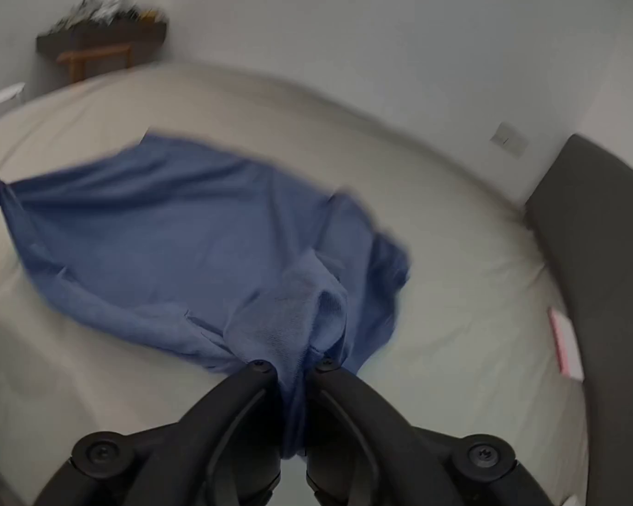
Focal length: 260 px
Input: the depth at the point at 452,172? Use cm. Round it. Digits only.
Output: 96
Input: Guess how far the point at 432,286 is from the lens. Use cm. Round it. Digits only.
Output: 44
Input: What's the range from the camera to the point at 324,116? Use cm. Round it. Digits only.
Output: 91
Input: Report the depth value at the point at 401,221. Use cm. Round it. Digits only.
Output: 55
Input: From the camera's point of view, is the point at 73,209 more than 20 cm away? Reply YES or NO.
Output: YES
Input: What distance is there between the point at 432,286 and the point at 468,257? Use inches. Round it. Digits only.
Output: 8
